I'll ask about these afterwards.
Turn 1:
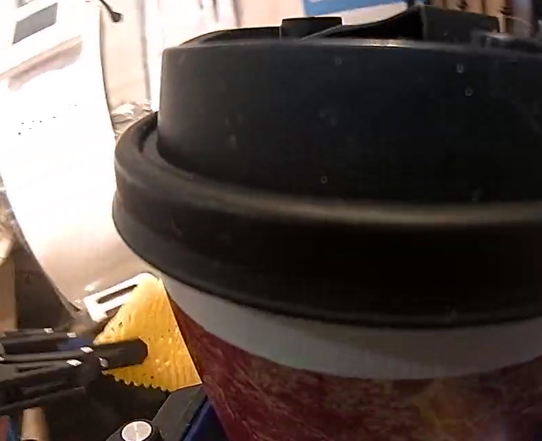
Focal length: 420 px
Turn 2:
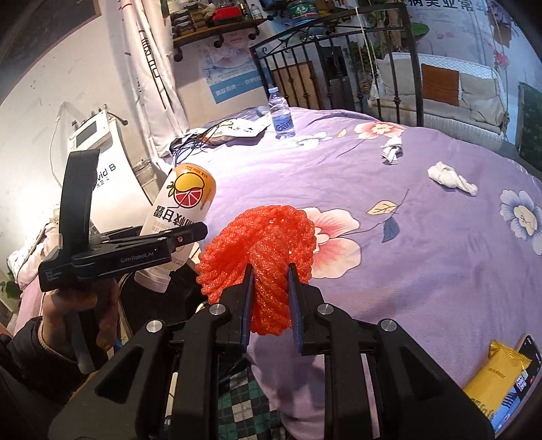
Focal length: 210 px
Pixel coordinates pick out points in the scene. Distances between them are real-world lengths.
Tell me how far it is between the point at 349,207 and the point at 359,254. 100 mm
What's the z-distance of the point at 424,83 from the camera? 1087 mm
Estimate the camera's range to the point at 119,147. 822 mm
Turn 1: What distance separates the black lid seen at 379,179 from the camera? 38 mm
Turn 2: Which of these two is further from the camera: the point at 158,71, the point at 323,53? The point at 323,53
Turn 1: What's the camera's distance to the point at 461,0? 1193 mm
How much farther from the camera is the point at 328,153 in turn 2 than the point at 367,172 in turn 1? 436 mm
